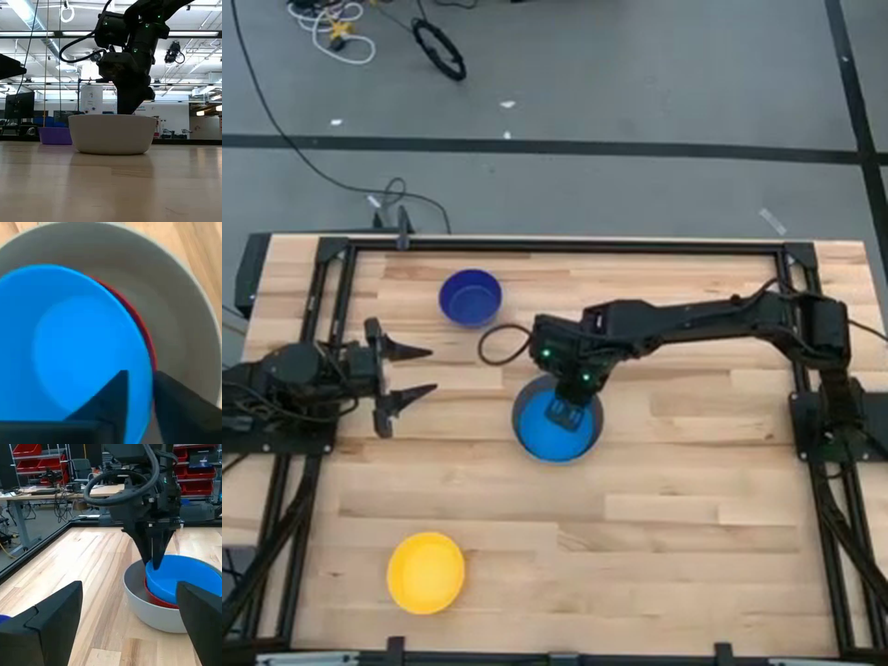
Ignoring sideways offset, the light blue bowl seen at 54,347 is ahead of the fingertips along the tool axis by 0.049 meters.
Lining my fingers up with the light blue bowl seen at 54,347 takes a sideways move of 0.062 meters to the left.
